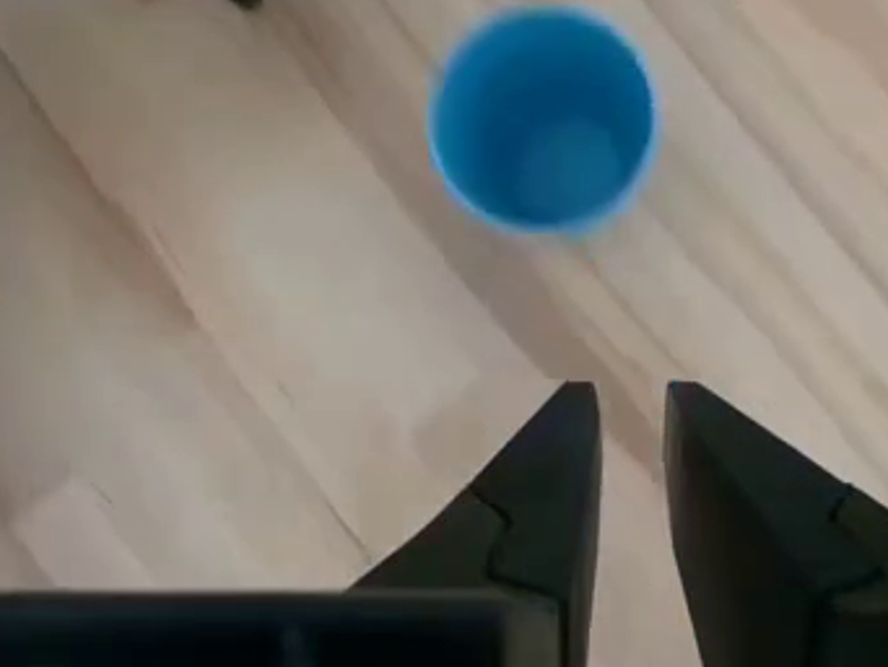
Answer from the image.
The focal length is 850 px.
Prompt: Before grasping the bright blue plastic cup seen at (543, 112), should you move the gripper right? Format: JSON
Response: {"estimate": false}

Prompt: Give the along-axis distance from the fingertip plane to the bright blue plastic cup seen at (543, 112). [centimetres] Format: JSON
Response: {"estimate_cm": 28.7}

